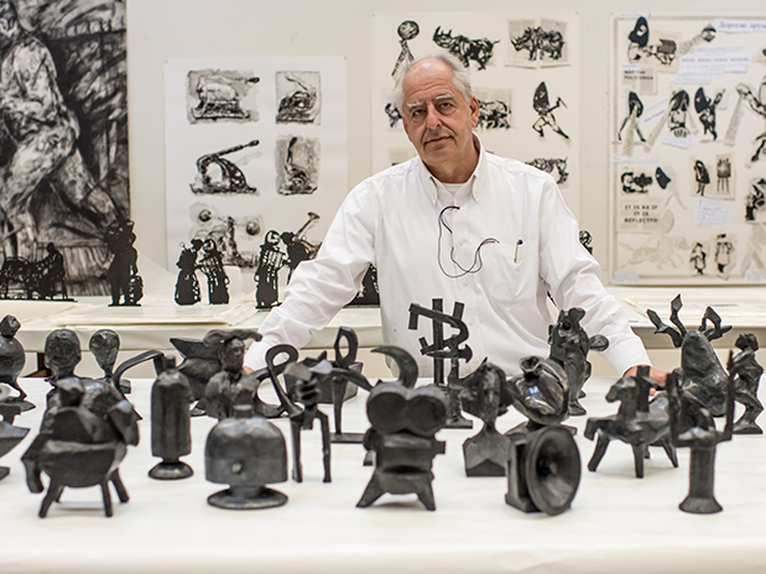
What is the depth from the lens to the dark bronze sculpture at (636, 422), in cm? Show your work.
Edges: (640, 366), (640, 478)
Physical size parallel to the image plane ~ 18.0 cm
Size in pixels = 478 - 366 = 112 px
Focal length ~ 800 px
Depth = focal length * physical size / size in pixels = 800 * 18.0 / 112 = 128.6 cm
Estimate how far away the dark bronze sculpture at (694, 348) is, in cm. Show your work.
Edges: (670, 302), (724, 413)
Physical size parallel to the image plane ~ 24.3 cm
Size in pixels = sqrt((724 - 670)**2 + (413 - 302)**2) = 123 px
Depth = focal length * physical size / size in pixels = 800 * 24.3 / 123 = 158.0 cm
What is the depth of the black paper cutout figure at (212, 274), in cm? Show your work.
Edges: (208, 237), (226, 304)
Physical size parallel to the image plane ~ 29.5 cm
Size in pixels = sqrt((226 - 208)**2 + (304 - 237)**2) = 69 px
Depth = focal length * physical size / size in pixels = 800 * 29.5 / 69 = 342.0 cm
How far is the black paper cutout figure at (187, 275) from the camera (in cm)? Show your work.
Edges: (193, 239), (190, 305)
Physical size parallel to the image plane ~ 27.7 cm
Size in pixels = sqrt((193 - 190)**2 + (305 - 239)**2) = 66 px
Depth = focal length * physical size / size in pixels = 800 * 27.7 / 66 = 335.8 cm
